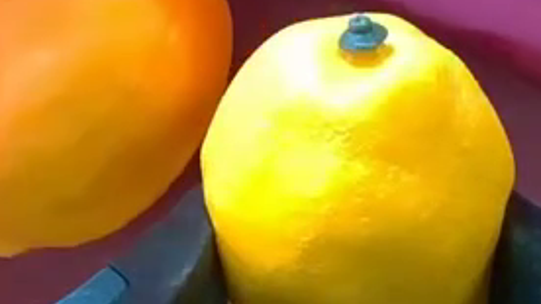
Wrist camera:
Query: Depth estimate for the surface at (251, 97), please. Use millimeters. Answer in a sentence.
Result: The estimated depth of the surface at (251, 97) from the camera is 85 millimeters.
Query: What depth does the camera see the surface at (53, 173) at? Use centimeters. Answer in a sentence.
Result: The depth of the surface at (53, 173) is 12.0 centimeters.
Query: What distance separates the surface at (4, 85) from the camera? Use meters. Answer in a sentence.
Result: The estimated depth of the surface at (4, 85) from the camera is 0.115 meters.
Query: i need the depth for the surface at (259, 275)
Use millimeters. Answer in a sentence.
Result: The surface at (259, 275) appears at a camera distance of 83 millimeters.
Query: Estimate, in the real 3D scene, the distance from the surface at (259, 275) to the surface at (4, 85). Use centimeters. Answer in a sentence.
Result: The distance from the surface at (259, 275) to the surface at (4, 85) is 6.2 centimeters.
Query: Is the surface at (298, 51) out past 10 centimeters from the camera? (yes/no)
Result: no
